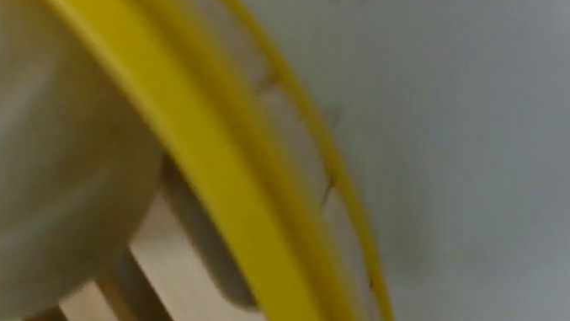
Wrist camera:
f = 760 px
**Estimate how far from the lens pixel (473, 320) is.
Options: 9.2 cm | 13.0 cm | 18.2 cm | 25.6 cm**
13.0 cm

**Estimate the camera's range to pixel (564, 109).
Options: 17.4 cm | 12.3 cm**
12.3 cm

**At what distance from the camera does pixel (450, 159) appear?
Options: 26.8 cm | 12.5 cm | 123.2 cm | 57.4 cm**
12.5 cm

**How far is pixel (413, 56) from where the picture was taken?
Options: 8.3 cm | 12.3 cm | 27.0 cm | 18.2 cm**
12.3 cm

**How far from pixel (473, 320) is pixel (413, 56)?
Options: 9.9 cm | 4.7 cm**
4.7 cm

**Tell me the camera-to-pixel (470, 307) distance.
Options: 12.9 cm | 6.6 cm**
12.9 cm

